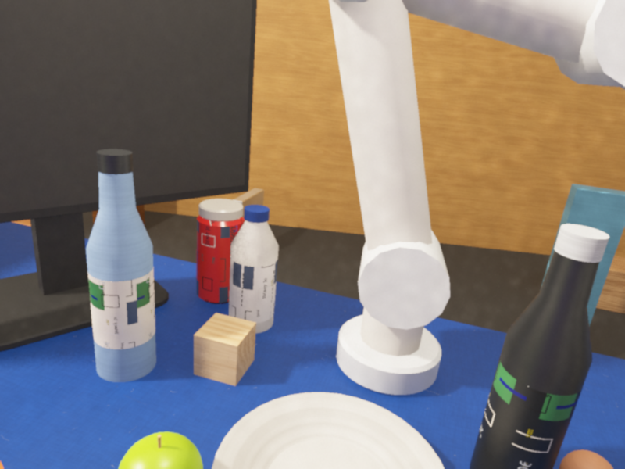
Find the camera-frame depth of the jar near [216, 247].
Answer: Approx. 23.4 in
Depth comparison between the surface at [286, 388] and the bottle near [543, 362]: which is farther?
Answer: The surface at [286, 388]
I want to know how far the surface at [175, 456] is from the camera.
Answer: Approx. 12.7 in
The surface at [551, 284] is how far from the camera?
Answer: Approx. 12.8 in
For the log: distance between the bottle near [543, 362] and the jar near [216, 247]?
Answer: Approx. 15.9 in
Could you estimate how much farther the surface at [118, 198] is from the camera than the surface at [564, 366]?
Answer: Approx. 3.7 in
